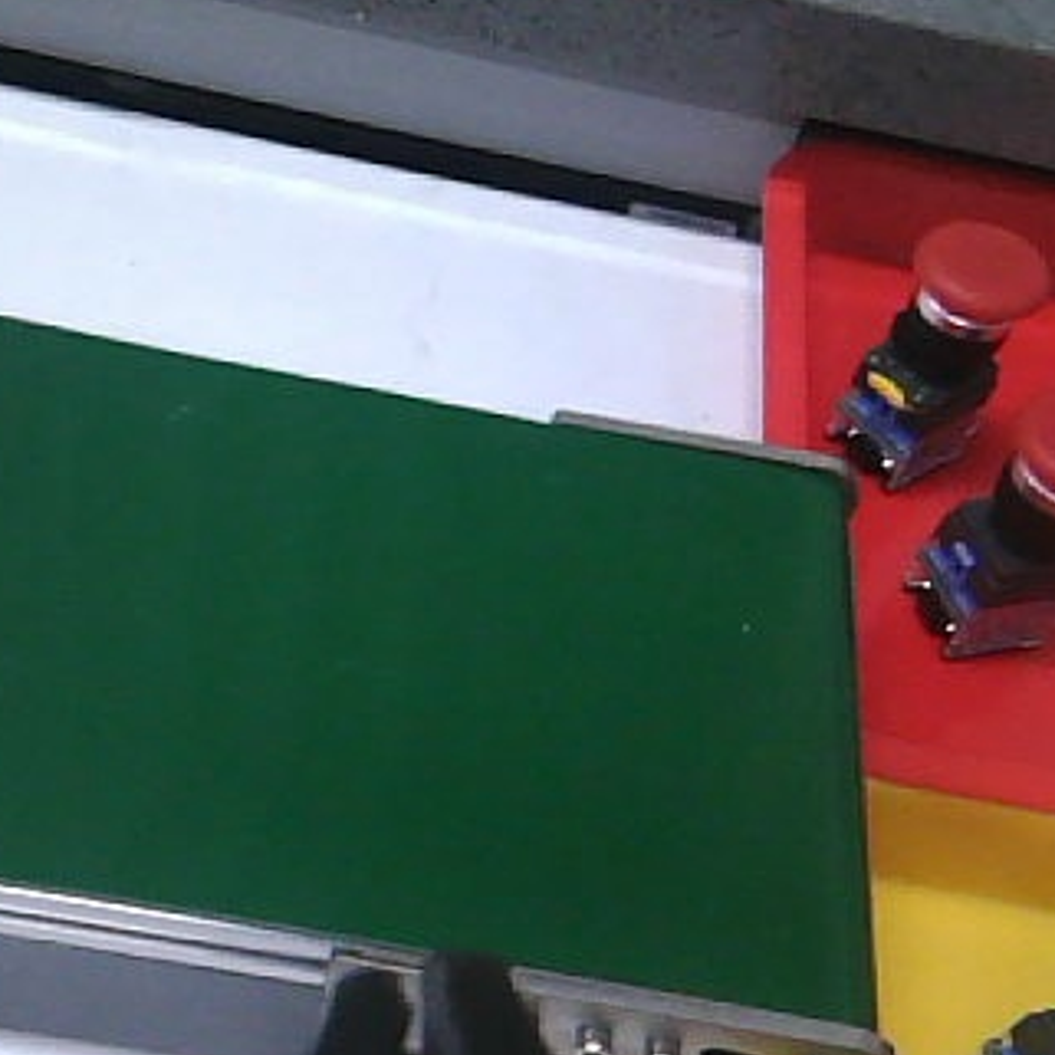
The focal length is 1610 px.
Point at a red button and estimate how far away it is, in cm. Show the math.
Pixel: (974, 267)
Edge pixels: (940, 228), (1026, 314)
Span in pixels = sqrt((1026 - 940)**2 + (314 - 228)**2) = 122 px
Actual span ~ 3.4 cm
Distance from the camera = focal length * actual span / span in pixels = 1610 * 3.4 / 122 = 44.9 cm
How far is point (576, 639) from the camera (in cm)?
36.5
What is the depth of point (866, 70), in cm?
49.9
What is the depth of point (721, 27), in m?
0.49
